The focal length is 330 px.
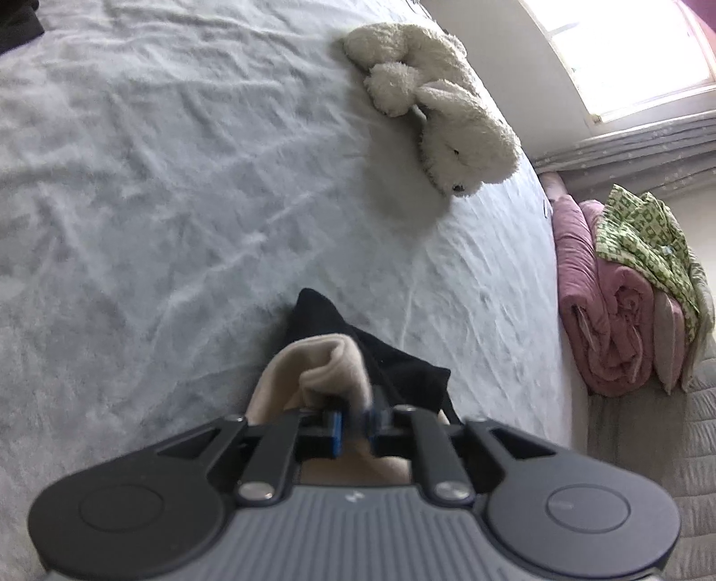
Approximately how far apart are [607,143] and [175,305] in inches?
93.51

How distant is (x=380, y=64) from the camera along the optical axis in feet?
1.02

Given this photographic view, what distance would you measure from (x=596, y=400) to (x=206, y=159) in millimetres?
1255

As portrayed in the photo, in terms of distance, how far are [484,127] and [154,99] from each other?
1.055 feet

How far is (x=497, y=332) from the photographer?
16.16 inches

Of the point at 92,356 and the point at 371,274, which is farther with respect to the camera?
the point at 371,274

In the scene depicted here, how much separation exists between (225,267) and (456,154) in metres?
0.31

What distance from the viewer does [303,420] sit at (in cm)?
10.0

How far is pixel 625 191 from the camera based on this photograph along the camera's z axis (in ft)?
2.69

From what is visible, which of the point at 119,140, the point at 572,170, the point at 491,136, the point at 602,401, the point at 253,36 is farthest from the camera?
the point at 572,170

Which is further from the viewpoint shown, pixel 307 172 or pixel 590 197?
pixel 590 197

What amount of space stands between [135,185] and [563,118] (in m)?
2.38

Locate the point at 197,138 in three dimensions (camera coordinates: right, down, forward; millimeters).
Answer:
(-93, -105, 164)

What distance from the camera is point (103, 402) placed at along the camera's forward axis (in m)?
0.11

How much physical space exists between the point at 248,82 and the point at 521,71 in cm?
221.7

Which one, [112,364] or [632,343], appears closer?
[112,364]

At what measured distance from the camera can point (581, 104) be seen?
57.13 inches

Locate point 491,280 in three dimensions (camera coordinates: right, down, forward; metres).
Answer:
(0.188, -0.046, 0.431)

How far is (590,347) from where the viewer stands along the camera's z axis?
81.6 centimetres

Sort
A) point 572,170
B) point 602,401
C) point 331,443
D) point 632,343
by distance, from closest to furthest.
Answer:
1. point 331,443
2. point 632,343
3. point 602,401
4. point 572,170

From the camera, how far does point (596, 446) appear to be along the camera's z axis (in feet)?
2.63

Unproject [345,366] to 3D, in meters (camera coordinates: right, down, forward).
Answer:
(-0.003, 0.020, 0.130)

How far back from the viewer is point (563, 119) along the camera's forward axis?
1.57 meters
